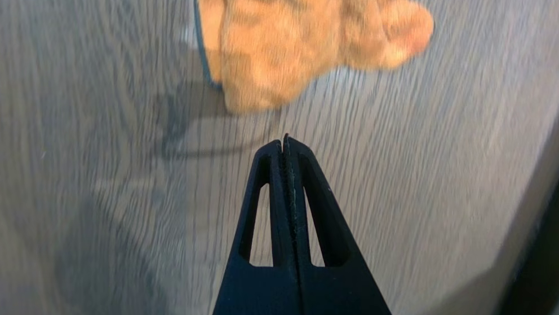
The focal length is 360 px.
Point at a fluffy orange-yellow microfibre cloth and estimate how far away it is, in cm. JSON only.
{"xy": [296, 17], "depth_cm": 26.0}
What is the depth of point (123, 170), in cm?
33.5
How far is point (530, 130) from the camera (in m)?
0.336
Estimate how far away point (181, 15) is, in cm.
28.9
